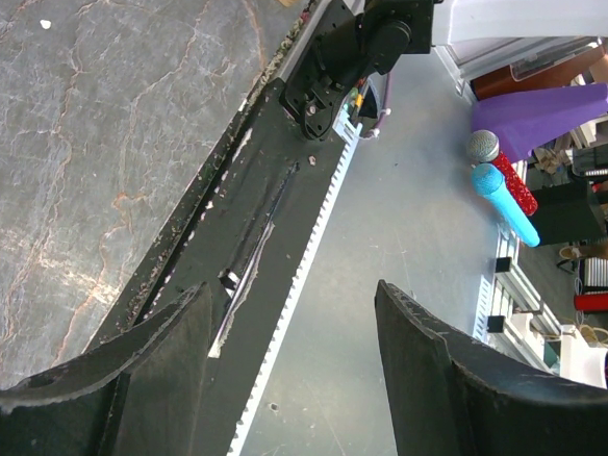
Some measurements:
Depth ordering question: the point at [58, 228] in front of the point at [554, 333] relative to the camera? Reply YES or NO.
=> YES
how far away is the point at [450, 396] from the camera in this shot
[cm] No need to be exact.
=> 8 centimetres
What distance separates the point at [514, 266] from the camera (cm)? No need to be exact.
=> 77 centimetres
